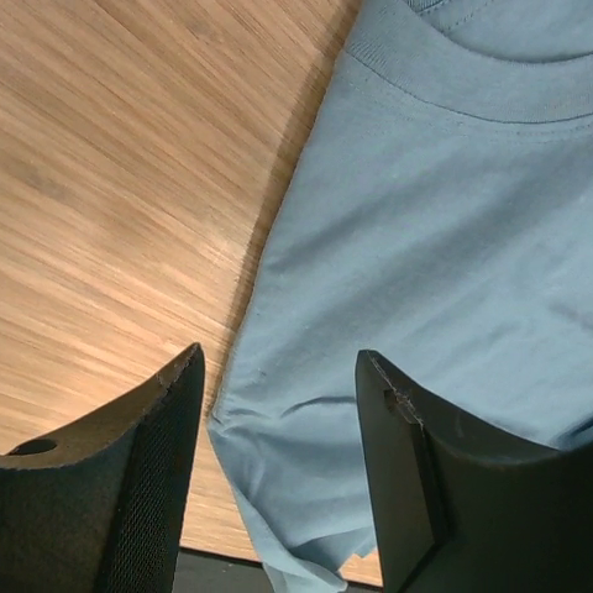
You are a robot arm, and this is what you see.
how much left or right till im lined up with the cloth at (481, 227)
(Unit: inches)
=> right 3in
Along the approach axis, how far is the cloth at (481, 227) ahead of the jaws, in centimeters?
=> 8cm
